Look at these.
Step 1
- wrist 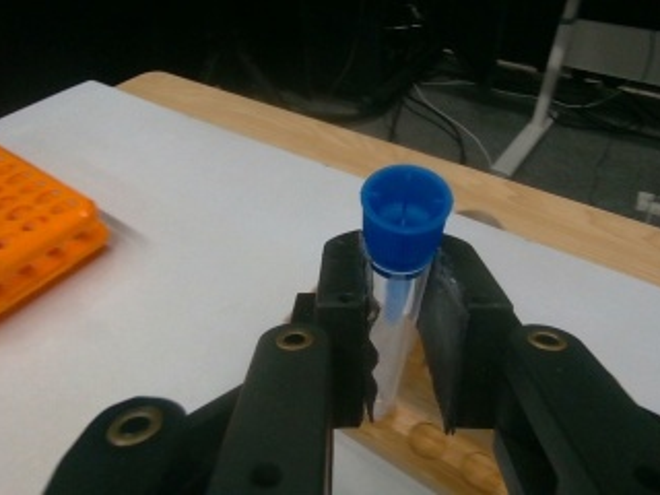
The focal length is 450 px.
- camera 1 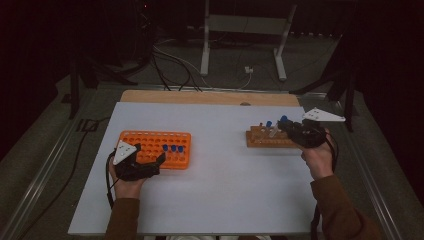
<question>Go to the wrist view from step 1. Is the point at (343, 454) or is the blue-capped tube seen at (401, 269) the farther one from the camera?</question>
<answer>The point at (343, 454)</answer>
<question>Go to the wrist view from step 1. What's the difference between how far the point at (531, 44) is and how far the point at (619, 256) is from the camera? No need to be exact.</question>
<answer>61 inches</answer>
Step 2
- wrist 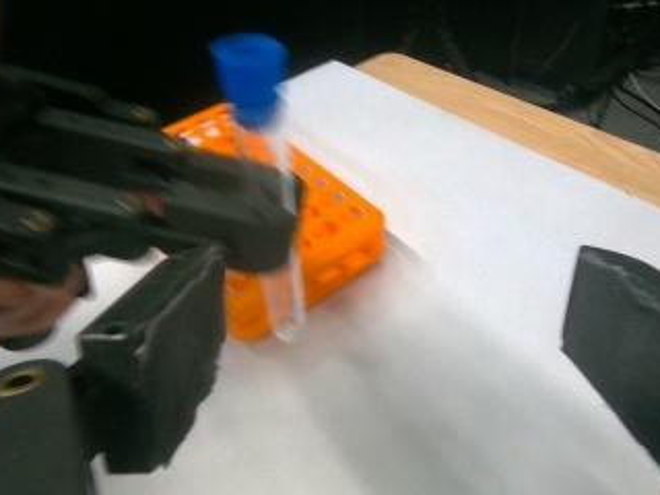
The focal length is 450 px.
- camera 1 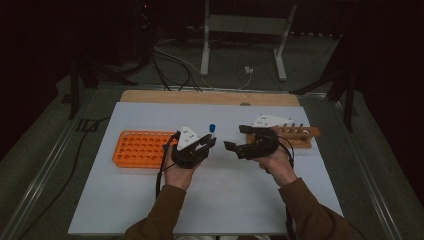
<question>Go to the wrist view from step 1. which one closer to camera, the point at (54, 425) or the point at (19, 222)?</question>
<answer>The point at (54, 425)</answer>
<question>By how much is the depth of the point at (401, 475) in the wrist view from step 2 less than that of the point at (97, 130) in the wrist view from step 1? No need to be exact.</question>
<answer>11 inches</answer>
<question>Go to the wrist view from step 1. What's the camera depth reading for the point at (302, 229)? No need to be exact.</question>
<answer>15 inches</answer>
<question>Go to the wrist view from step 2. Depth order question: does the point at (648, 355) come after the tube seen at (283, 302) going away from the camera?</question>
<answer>No</answer>
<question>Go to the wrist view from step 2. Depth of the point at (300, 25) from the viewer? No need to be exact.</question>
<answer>49 inches</answer>
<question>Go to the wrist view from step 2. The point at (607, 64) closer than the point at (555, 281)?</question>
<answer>No</answer>
